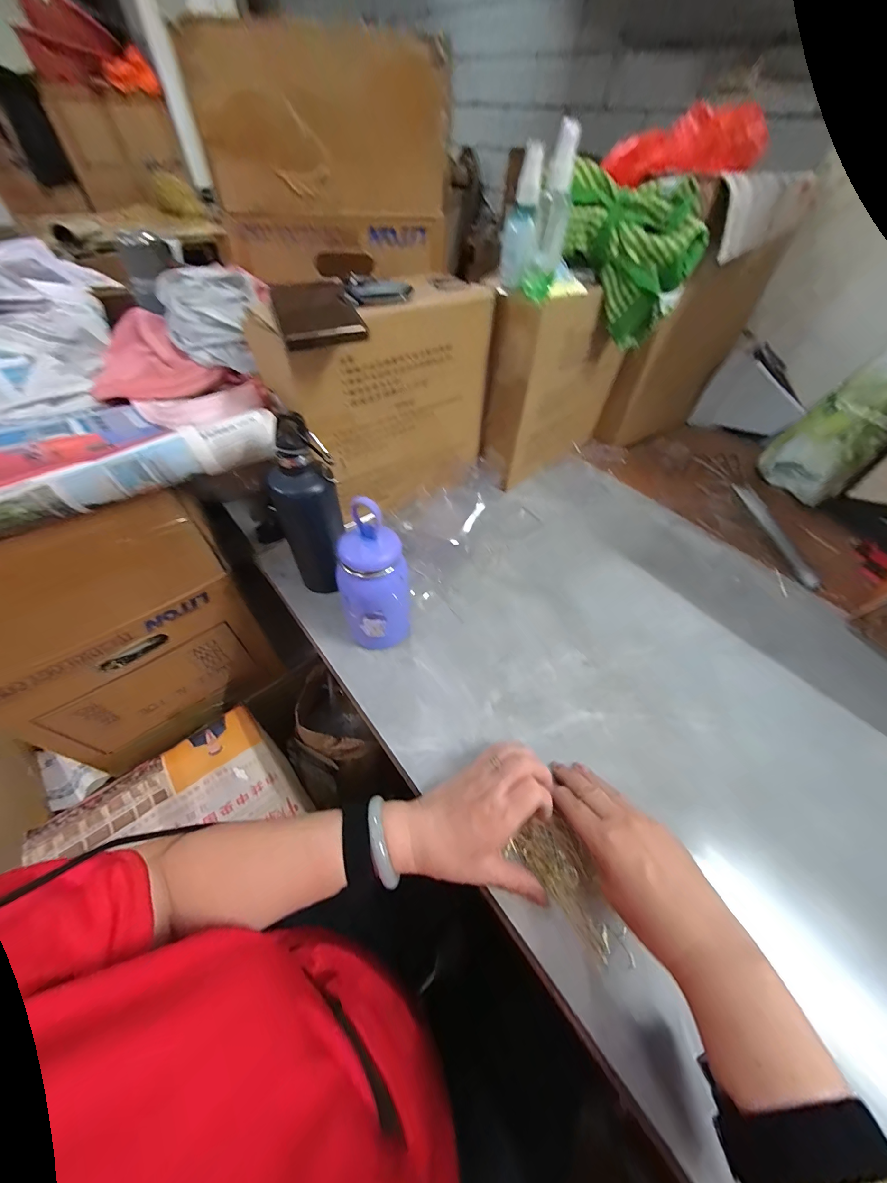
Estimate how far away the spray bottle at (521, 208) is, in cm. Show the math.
Edge pixels: (529, 141), (513, 292)
True size ≈ 18.1 cm
Size in the image = √((529 - 513)² + (292 - 141)²) = 152 px
Focal length ≈ 370 px
Depth = focal length × true size / size in the image = 370 × 18.1 / 152 = 44.1 cm
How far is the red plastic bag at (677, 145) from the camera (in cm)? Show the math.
Edge pixels: (602, 160), (768, 140)
True size ≈ 23.3 cm
Size in the image = √((768 - 602)² + (160 - 140)²) = 167 px
Depth = focal length × true size / size in the image = 370 × 23.3 / 167 = 51.6 cm
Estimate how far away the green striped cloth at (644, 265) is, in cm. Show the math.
Edge pixels: (580, 157), (625, 351)
True size ≈ 27.3 cm
Size in the image = √((625 - 580)² + (351 - 157)²) = 199 px
Depth = focal length × true size / size in the image = 370 × 27.3 / 199 = 50.8 cm
